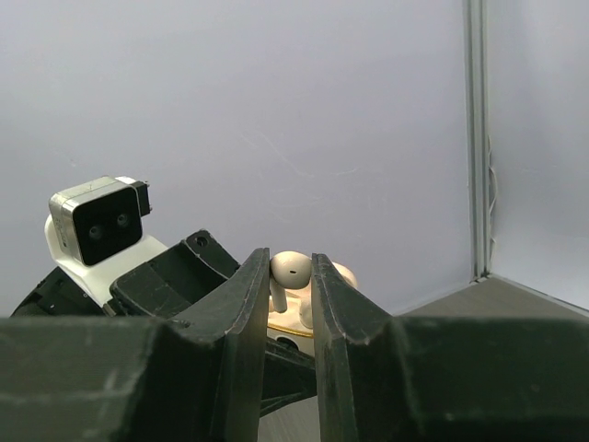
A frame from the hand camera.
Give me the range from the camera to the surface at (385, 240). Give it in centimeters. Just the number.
75
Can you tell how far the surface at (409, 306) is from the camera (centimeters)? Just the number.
82
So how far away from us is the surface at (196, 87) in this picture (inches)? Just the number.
22
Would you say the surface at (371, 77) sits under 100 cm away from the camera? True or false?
True.
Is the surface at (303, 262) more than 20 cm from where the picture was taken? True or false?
False.
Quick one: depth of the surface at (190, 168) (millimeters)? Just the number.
585
